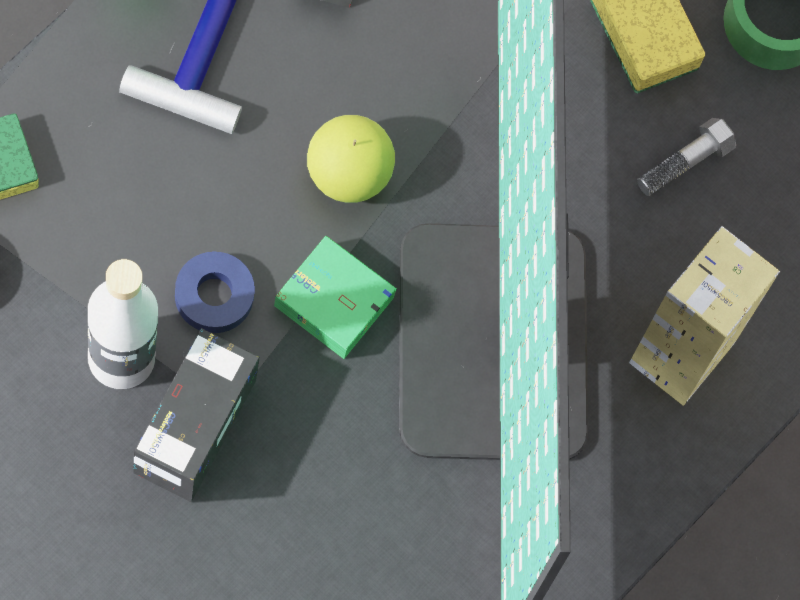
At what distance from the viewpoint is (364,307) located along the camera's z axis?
2943 mm

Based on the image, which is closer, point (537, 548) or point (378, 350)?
point (537, 548)

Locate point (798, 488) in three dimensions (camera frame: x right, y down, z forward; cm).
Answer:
(44.6, 21.1, 366.8)

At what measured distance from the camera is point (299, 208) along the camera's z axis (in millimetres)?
2998

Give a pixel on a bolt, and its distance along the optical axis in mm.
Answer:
(690,155), 3021 mm

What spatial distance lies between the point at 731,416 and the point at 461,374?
249mm

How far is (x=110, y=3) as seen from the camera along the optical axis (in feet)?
9.983

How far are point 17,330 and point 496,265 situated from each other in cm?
43.7

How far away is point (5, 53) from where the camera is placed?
374.3 cm

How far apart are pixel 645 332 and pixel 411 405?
0.222m

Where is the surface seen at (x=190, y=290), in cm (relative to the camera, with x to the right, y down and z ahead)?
(-18.8, -0.9, 294.5)

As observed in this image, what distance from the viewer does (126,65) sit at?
9.926ft

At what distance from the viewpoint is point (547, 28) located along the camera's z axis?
2616 millimetres

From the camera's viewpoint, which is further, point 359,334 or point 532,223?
point 359,334

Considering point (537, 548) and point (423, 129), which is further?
point (423, 129)

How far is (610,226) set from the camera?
118.89 inches

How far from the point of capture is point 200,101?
9.819ft

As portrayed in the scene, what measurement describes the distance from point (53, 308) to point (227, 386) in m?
0.195
